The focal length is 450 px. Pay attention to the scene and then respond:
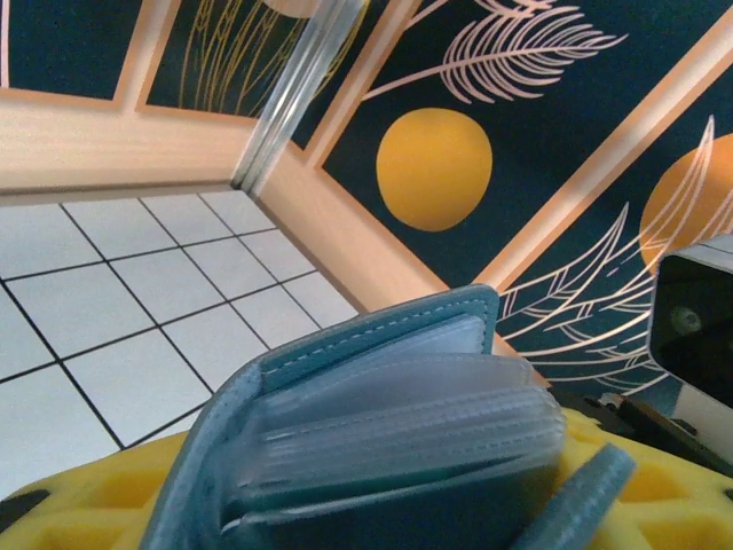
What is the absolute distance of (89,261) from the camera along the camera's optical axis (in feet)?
1.588

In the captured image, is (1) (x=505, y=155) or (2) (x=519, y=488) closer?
(2) (x=519, y=488)

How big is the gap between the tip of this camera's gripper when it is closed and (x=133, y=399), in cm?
38.1

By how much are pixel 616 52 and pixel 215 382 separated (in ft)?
1.921

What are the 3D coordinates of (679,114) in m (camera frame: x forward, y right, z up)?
(0.508, 0.358, 0.185)

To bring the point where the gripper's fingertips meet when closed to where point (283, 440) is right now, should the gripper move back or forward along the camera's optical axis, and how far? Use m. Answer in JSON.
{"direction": "back", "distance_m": 0.025}

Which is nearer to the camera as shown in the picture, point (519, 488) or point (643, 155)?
point (519, 488)

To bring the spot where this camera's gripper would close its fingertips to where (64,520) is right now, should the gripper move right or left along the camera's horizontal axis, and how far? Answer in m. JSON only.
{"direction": "left", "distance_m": 0.040}

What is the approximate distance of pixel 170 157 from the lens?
2.143 ft

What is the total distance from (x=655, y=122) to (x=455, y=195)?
0.255 m

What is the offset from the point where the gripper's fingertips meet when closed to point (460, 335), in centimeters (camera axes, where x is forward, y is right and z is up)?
(0.6, 2.0, 2.2)

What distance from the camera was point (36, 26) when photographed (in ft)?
1.369

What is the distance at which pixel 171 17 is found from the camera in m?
0.507

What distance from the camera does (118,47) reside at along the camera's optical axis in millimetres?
487

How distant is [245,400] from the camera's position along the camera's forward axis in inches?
2.75

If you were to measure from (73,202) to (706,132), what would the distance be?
73.1 cm

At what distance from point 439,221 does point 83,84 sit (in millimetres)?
475

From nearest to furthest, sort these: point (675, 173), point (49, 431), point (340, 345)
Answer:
1. point (340, 345)
2. point (49, 431)
3. point (675, 173)

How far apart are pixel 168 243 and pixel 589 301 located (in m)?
0.553

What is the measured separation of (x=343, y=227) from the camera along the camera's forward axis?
29.75 inches

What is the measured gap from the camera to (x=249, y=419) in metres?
0.070

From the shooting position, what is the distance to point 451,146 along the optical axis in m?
0.644

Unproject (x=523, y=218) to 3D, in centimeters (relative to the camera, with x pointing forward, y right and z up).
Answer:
(61.7, 21.8, 8.1)

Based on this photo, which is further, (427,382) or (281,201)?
(281,201)

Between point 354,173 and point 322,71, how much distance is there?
0.542ft

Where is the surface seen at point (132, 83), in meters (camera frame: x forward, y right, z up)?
(0.528, -0.273, 0.229)

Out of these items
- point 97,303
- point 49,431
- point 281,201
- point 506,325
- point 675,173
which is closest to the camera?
point 49,431
